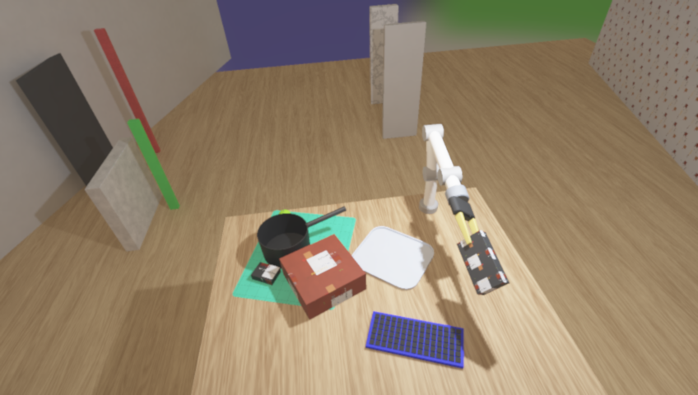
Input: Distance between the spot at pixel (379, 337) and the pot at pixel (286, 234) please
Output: 60 cm
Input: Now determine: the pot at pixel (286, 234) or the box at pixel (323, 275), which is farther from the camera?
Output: the pot
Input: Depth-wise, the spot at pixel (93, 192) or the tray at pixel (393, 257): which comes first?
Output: the tray at pixel (393, 257)
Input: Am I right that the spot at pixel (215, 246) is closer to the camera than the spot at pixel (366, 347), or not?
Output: no
